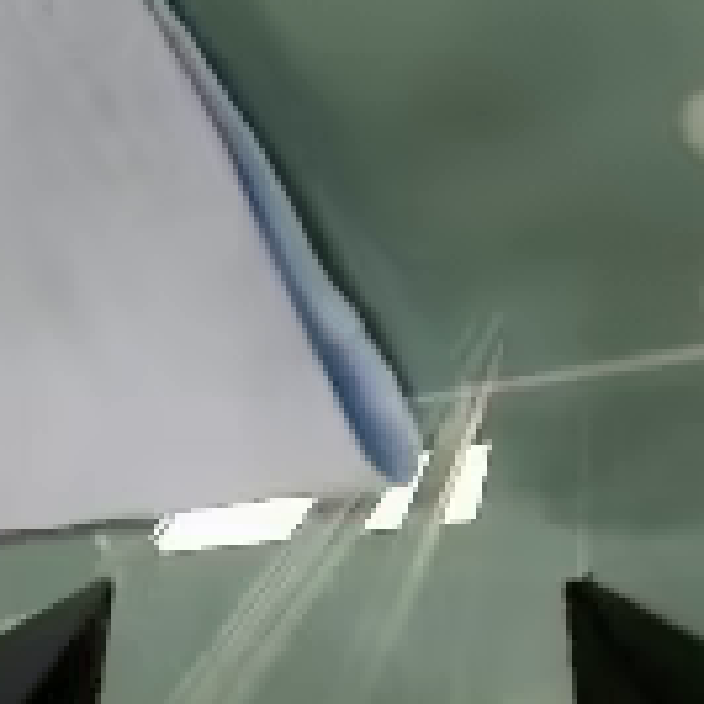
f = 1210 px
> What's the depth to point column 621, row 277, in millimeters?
156 millimeters
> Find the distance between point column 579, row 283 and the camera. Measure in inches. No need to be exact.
6 inches
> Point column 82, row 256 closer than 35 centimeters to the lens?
yes
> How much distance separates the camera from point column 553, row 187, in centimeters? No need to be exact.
15 centimeters
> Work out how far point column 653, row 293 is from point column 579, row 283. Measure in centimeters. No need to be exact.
1 centimeter
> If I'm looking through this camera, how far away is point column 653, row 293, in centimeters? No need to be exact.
16 centimeters
